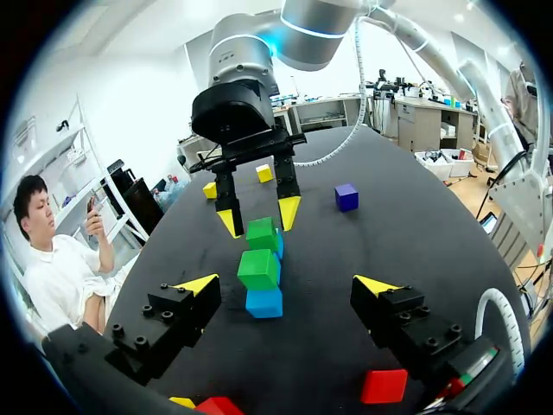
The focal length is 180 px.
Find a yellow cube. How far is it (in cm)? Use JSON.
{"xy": [263, 170], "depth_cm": 41.3}
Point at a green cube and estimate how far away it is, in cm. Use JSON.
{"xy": [257, 270], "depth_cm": 16.0}
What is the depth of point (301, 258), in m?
0.230
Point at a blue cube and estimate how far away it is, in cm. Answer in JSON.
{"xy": [263, 304], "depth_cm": 15.9}
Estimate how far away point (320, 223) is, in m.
0.273
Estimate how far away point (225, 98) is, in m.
0.130
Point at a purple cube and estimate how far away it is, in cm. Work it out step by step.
Pixel: (346, 194)
Endpoints: (346, 184), (346, 210)
Size in the image = 210 − 184 = 26 px
True size ≈ 4.1 cm
Depth = focal length × true size / size in the image = 180 × 4.1 / 26 = 28.4 cm
